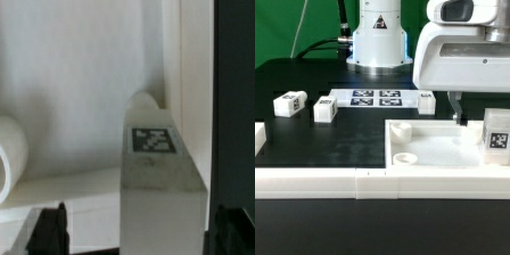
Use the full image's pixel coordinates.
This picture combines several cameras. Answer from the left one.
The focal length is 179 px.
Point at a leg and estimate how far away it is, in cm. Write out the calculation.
Pixel: (160, 171)
Edge pixels: (122, 181), (203, 181)
Apparent size = 203 − 122 = 81 px
Real size ≈ 3.1 cm
Depth = focal length × real size ÷ apparent size = 179 × 3.1 ÷ 81 = 6.9 cm
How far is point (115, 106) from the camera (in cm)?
15.2
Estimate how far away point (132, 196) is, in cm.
6.6
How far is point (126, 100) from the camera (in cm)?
15.2
